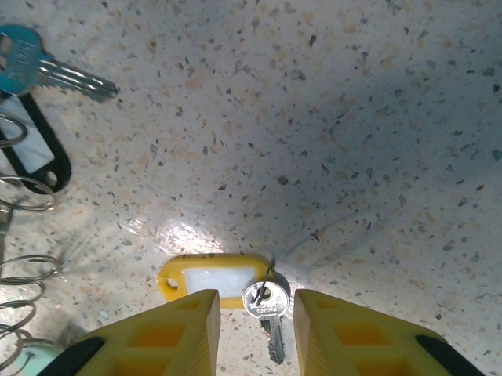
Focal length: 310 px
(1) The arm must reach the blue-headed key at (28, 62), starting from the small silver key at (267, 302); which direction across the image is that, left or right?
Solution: left
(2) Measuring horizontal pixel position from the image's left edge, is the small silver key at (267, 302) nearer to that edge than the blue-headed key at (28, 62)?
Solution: no
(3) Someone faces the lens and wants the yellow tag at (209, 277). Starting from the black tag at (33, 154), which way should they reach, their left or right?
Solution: left
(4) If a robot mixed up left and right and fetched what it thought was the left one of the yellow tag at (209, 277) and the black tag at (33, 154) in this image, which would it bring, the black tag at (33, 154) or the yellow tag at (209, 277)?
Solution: the yellow tag
